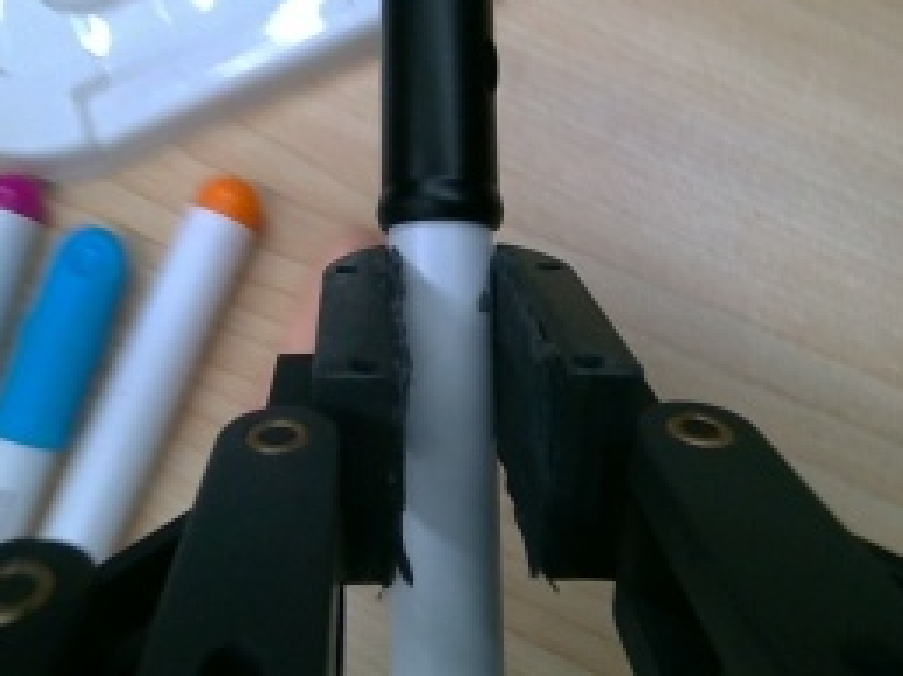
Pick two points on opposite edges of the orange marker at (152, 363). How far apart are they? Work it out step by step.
Real size ≈ 1.5 cm
Endpoints: (123, 350), (187, 379)
Apparent size = √((187 − 123)² + (379 − 350)²) = 70 px
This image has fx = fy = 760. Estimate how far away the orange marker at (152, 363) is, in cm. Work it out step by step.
Distance = focal length × real size ÷ apparent size = 760 × 1.5 ÷ 70 = 16.3 cm
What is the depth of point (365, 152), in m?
0.18
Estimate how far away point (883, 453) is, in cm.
14.8
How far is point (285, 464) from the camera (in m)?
0.07
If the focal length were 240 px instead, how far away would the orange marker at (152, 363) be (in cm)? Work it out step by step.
Distance = focal length × real size ÷ apparent size = 240 × 1.5 ÷ 70 = 5.1 cm
